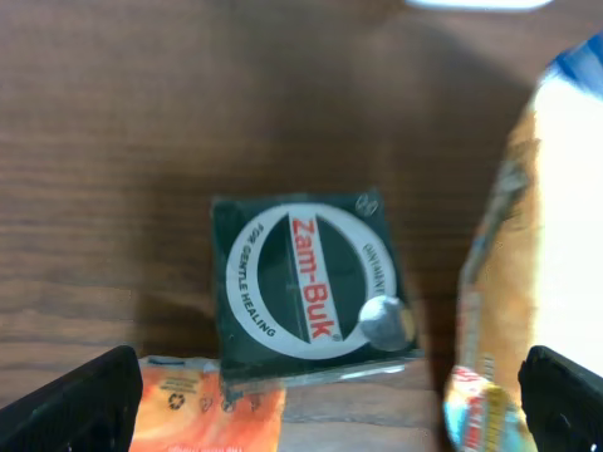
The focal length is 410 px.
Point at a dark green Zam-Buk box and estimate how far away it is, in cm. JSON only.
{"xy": [314, 315], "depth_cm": 12.4}
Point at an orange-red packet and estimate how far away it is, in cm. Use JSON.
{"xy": [189, 419], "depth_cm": 12.2}
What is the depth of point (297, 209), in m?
0.137
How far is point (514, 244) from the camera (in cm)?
11.4
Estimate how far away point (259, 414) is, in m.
0.129
